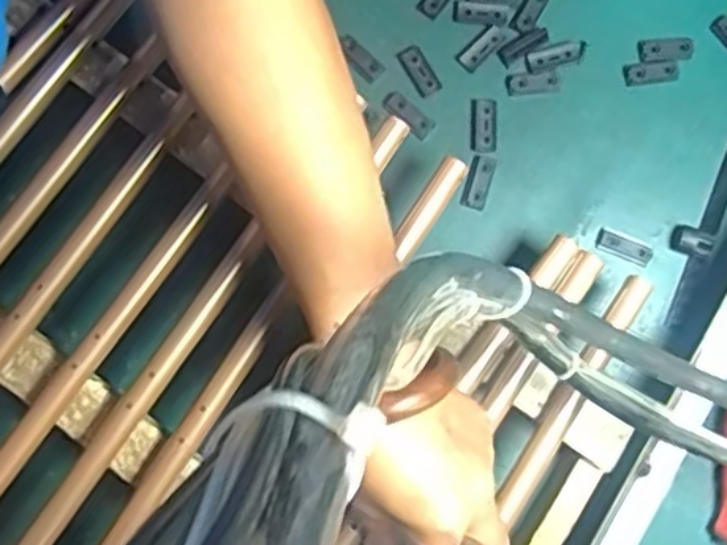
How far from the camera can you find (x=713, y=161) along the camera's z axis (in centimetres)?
54.1

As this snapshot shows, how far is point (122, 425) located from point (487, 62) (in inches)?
12.68

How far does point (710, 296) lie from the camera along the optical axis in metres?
0.538

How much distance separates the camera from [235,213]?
1.840 ft

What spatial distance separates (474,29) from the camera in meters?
0.561

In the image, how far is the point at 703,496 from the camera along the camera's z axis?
21.04 inches

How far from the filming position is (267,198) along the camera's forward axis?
378 millimetres

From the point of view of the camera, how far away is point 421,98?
0.556 meters

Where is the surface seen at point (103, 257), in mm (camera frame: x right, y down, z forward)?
(-173, -13, 576)

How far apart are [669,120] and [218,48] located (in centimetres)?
33.9

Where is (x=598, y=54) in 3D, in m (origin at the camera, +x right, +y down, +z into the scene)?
(0.165, -0.153, 0.553)

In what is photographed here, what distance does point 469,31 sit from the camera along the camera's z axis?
1.838 ft

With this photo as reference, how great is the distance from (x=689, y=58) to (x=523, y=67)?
0.117 metres

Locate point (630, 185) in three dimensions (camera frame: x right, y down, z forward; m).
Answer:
(0.182, -0.060, 0.547)

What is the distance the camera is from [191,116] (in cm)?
51.1

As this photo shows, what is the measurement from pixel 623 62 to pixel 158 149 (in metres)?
0.316
